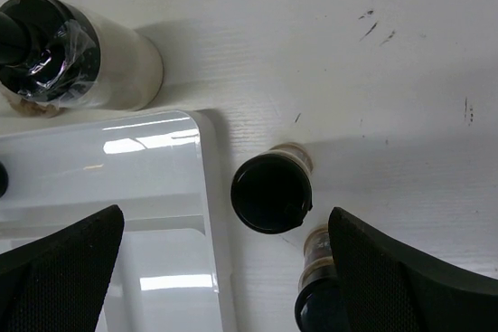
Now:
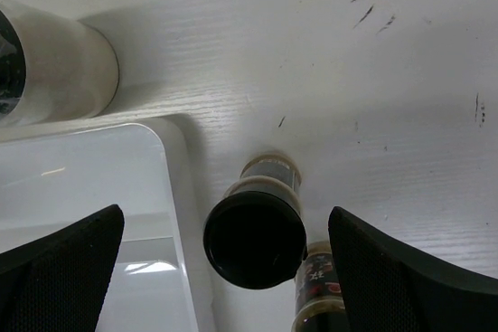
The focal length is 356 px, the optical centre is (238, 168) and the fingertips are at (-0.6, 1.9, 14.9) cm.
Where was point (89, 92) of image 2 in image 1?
[138, 88]
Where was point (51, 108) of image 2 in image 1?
[110, 95]
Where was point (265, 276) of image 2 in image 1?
[277, 221]
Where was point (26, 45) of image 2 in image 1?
[101, 43]
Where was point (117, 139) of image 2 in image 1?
[161, 124]
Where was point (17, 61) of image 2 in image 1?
[96, 54]
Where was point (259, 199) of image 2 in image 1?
[277, 160]
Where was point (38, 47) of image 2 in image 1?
[109, 46]
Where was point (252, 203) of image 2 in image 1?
[271, 162]
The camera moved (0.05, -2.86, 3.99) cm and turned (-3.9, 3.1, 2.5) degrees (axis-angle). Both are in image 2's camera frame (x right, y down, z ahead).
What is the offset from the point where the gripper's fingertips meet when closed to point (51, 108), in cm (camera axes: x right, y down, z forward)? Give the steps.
Match in image 1: (110, 95)
Lens distortion: small
Without the rotation = (110, 95) rotated by (3.9, -3.1, -2.5) degrees = (82, 74)
Parallax in y = 74 − 108 = -34 px
Pixels from centre = 74 − 168 = -94 px
Depth = (focal length × move down − pixels from centre × move ahead) ÷ parallax = (356 × (-2.86) − (-94) × 3.99) ÷ (-34) = (-1018.16 − (-375.06)) ÷ (-34) = -643.1 ÷ (-34) = 18.9 cm
Right of the camera = (x − centre x) × depth ÷ focal length = (51 − 238) × 18.9 ÷ 356 = -9.9 cm
Down from the camera = (y − centre y) × depth ÷ focal length = (108 − 168) × 18.9 ÷ 356 = -3.2 cm
Offset = (right, down, depth) − fingertips = (-9.9, -3.2, 18.9) − (-0.6, 1.9, 14.9) = (-9.3, -5.1, 4.0) cm
Would closing now pinch that exact spot? no
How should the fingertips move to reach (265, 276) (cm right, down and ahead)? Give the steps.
Match in image 1: (277, 221)
Lens distortion: small
Without the rotation = (277, 221) rotated by (3.9, -3.1, -2.5) degrees = (259, 195)
Parallax in y = 195 − 276 = -81 px
Pixels from centre = 195 − 168 = 27 px
Depth = (focal length × move down − pixels from centre × move ahead) ÷ parallax = (356 × (-2.86) − 27 × 3.99) ÷ (-81) = (-1018.16 − 107.73) ÷ (-81) = -1125.89 ÷ (-81) = 13.9 cm
Right of the camera = (x − centre x) × depth ÷ focal length = (265 − 238) × 13.9 ÷ 356 = 1.1 cm
Down from the camera = (y − centre y) × depth ÷ focal length = (276 − 168) × 13.9 ÷ 356 = 4.2 cm
Offset = (right, down, depth) − fingertips = (1.1, 4.2, 13.9) − (-0.6, 1.9, 14.9) = (1.7, 2.3, -1.0) cm
Would closing now pinch that exact spot? yes
